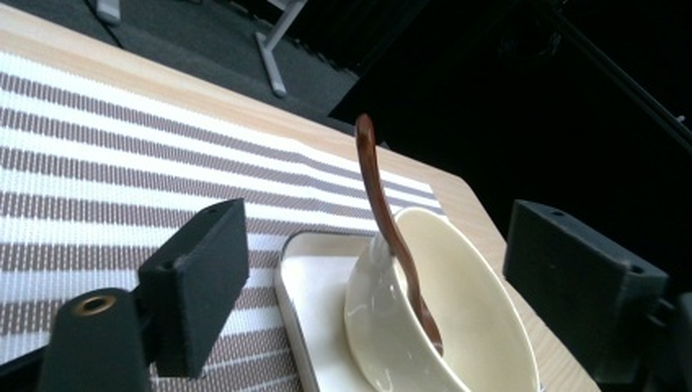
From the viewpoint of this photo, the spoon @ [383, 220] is 5.9 inches away.
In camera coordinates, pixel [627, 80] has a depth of 42.2 inches.
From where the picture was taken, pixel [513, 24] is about 54.1 inches away.
